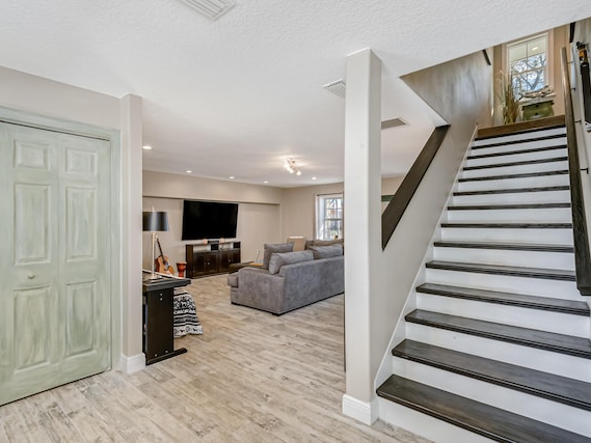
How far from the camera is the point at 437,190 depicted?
3232 millimetres

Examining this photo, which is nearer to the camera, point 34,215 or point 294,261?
point 34,215

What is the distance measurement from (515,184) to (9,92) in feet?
15.1

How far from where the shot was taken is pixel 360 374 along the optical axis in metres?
2.07

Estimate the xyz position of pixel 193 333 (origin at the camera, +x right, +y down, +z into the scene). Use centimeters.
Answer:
(-120, 132, 370)

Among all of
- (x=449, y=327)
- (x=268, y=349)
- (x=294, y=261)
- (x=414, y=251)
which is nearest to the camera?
(x=449, y=327)

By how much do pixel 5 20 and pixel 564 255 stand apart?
398 centimetres

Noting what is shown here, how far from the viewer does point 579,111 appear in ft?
8.33

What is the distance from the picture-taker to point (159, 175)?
6.93 metres

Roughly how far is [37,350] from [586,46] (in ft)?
14.1

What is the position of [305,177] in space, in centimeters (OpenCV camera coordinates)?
(25, -110, 805)

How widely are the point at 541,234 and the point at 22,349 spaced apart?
13.9ft

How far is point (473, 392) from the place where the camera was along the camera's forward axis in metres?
1.97

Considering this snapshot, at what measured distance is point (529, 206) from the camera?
301 cm

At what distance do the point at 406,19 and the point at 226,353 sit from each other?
3124 mm

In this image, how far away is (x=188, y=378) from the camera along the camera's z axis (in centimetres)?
267

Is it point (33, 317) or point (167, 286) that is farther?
point (167, 286)

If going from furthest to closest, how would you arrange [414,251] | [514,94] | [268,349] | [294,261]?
[514,94] → [294,261] → [268,349] → [414,251]

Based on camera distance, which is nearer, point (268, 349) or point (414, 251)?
point (414, 251)

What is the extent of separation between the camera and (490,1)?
5.42 ft

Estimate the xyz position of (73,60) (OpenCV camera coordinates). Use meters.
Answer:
(-1.54, -1.12, 2.16)

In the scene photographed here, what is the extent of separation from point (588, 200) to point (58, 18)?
335cm

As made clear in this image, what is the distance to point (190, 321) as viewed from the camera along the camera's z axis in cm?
375
